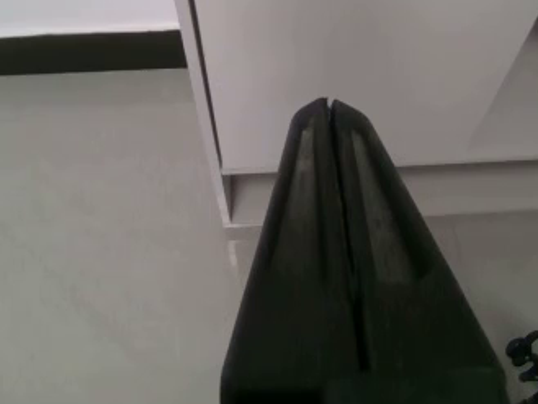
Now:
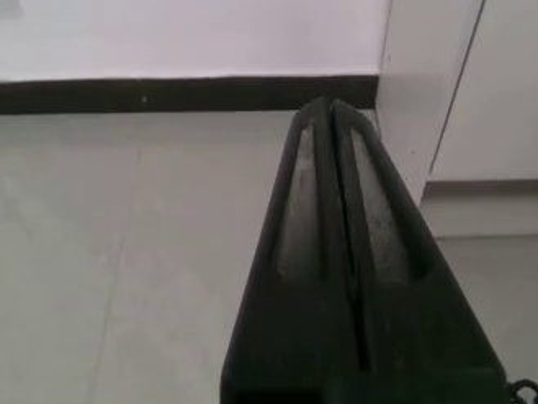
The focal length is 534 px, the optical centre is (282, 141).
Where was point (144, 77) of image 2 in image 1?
out of view
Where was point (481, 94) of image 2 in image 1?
[237, 79]
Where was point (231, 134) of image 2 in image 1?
[48, 102]
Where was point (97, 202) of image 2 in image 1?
out of view
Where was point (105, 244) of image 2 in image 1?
out of view
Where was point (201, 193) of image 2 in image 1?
[3, 174]
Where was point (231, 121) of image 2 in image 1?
[51, 86]
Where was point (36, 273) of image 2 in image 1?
out of view
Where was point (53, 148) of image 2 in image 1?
out of view
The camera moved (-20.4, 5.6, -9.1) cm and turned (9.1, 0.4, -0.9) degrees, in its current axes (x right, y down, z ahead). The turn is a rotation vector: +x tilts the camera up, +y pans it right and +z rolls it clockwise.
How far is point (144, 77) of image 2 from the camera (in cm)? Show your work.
In image 1: out of view, so can't triangulate
Depth by eye ≈ 67.8 cm
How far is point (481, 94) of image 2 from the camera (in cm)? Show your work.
In image 1: (237, 79)
Lens distortion: small
With the camera's turn undone = (237, 79) rotated by (-9.1, -0.4, 0.9) degrees = (234, 163)
Parallax in x = 234 - 481 = -247 px
Pixels from centre = 234 - 282 = -48 px
Depth = (focal length * move right - pixels from centre * move ahead) / parallax = (534 * (-20.4) - (-48) * (-9.1)) / (-247) = (-10893.6 - 436.8) / (-247) = -11330.4 / (-247) = 45.9 cm
